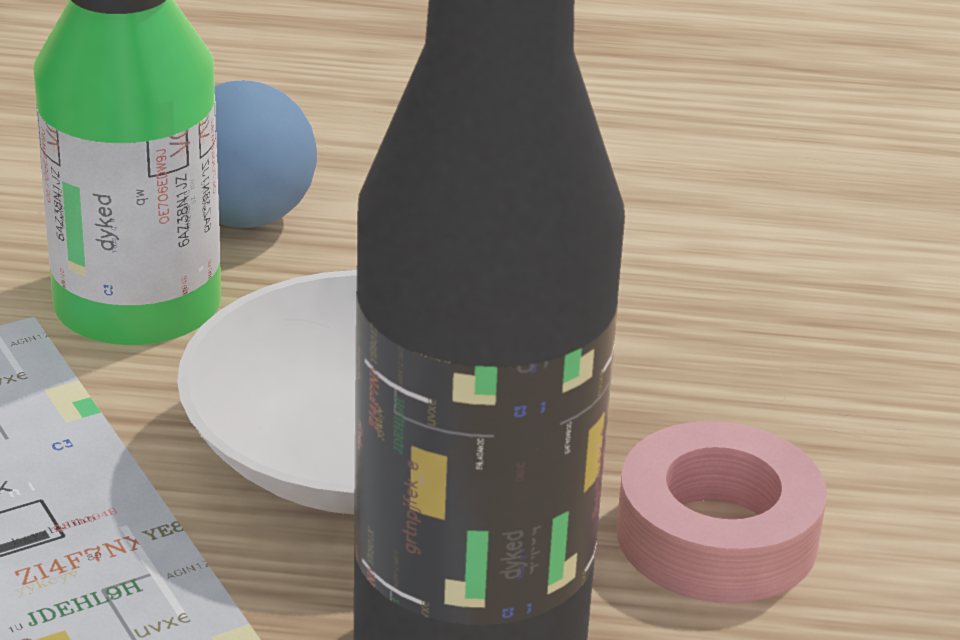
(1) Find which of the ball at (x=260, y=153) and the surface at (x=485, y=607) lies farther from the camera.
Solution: The ball at (x=260, y=153) is further away.
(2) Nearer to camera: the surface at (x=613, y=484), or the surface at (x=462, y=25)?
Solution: Looks like the surface at (x=462, y=25).
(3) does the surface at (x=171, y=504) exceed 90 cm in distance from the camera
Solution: no
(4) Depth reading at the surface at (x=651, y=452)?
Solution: I'd estimate 61.4 cm.
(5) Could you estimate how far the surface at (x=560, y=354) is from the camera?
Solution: The surface at (x=560, y=354) sits about 48.3 cm away.
